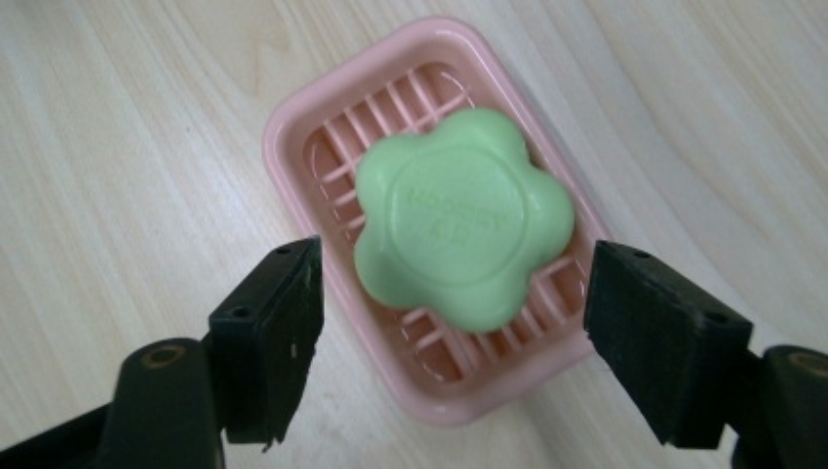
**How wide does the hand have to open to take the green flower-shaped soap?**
2.4in

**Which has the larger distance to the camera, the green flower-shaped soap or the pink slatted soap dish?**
The pink slatted soap dish

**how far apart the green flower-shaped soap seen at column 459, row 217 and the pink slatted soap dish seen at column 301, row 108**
2.7in

